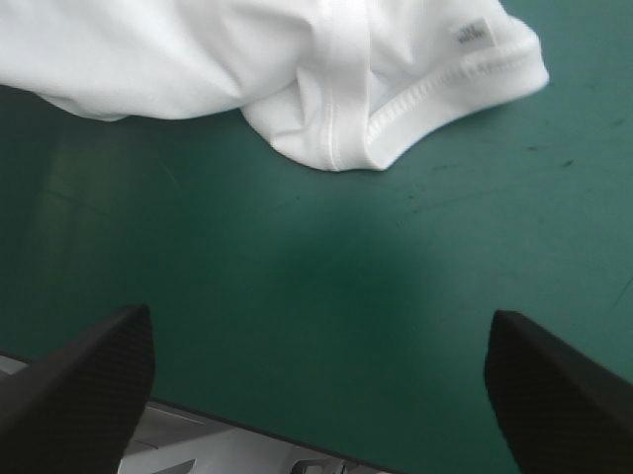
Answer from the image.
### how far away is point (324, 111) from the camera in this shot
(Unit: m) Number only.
0.248

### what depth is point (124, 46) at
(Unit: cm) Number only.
22.0

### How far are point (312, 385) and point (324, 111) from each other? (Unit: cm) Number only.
14.5

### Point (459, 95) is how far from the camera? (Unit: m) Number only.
0.235

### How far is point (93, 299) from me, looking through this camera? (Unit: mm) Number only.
271

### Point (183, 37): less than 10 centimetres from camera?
No

